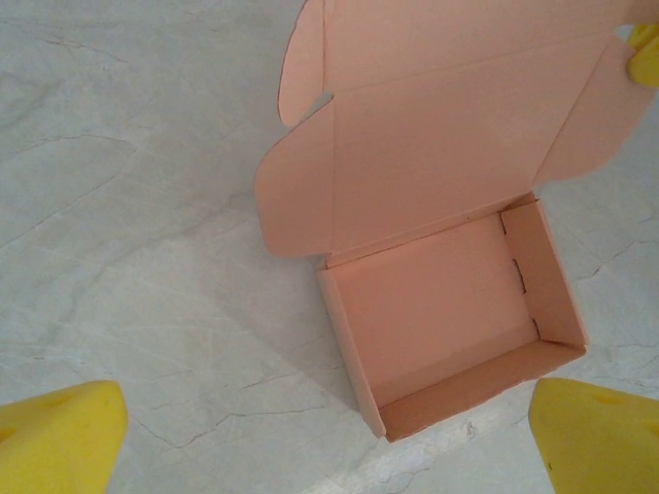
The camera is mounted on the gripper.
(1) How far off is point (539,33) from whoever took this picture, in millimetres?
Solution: Somewhere near 166 mm.
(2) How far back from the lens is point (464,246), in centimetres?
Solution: It's roughly 29.2 cm from the lens.
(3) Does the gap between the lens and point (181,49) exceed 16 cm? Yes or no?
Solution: Yes
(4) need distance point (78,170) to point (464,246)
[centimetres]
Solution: roughly 26.2 cm
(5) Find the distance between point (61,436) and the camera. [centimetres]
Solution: Roughly 7.2 cm.
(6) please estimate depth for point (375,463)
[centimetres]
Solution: Depth: 26.3 cm.
